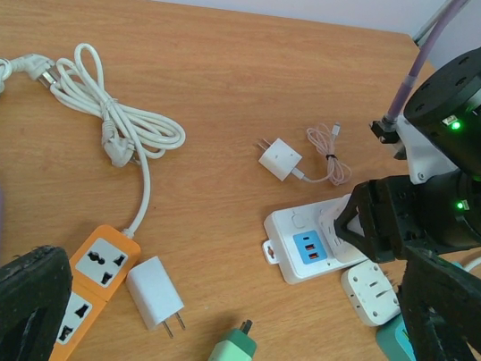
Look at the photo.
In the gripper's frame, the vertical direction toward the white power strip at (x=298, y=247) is down.
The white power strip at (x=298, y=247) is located 308 mm from the end effector's fingertips.
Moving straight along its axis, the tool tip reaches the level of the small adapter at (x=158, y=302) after 132 mm.
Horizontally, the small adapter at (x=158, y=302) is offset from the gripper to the left.
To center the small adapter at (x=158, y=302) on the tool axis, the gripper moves 63 mm to the left and 174 mm down.
